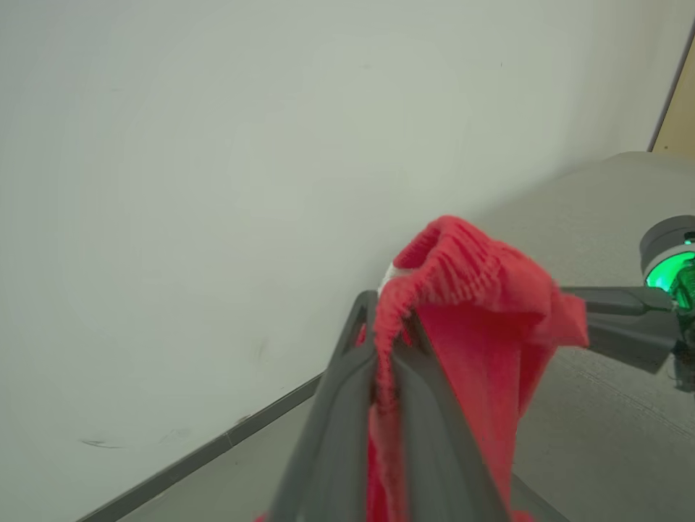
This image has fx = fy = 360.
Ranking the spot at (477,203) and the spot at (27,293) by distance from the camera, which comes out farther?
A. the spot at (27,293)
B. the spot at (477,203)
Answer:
B
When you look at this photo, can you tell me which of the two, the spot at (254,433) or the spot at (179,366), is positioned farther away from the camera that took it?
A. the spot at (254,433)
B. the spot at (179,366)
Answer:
A
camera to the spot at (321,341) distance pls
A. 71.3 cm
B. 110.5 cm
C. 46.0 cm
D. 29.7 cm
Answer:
A
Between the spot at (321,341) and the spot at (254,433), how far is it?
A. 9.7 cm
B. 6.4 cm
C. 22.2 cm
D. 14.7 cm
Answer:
C
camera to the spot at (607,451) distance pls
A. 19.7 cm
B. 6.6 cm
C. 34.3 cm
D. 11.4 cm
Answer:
C
